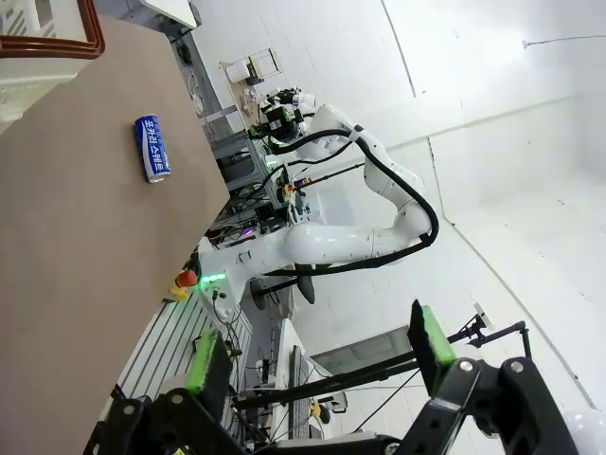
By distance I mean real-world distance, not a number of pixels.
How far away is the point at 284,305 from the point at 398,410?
210.7 cm

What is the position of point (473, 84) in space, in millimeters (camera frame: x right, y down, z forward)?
(2218, -1938, 3832)

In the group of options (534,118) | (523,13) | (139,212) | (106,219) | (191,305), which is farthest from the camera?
(534,118)

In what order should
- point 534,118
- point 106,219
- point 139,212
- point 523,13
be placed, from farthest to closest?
point 534,118 > point 523,13 > point 139,212 > point 106,219

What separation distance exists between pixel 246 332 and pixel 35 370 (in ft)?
3.207

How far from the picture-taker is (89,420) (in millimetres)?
313

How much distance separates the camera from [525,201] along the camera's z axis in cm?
415.1

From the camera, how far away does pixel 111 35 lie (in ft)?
1.927

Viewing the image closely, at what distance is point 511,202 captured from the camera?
4305 millimetres

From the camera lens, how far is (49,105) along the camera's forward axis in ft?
1.272

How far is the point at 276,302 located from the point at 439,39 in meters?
3.893

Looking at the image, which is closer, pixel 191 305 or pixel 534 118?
pixel 191 305

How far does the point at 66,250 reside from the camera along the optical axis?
379 millimetres

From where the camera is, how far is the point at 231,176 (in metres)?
2.824

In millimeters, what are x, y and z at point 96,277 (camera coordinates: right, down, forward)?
(-295, 62, 423)

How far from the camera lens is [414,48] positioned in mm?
3706

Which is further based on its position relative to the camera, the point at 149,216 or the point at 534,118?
the point at 534,118

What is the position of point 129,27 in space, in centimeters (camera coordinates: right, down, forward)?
(-43.9, -51.7, 67.4)

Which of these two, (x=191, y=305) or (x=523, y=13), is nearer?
(x=191, y=305)

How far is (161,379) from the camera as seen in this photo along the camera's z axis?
0.671 meters

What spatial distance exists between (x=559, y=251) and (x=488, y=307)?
1162mm

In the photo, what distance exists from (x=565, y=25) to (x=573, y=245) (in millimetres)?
3122

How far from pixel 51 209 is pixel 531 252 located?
4.164m
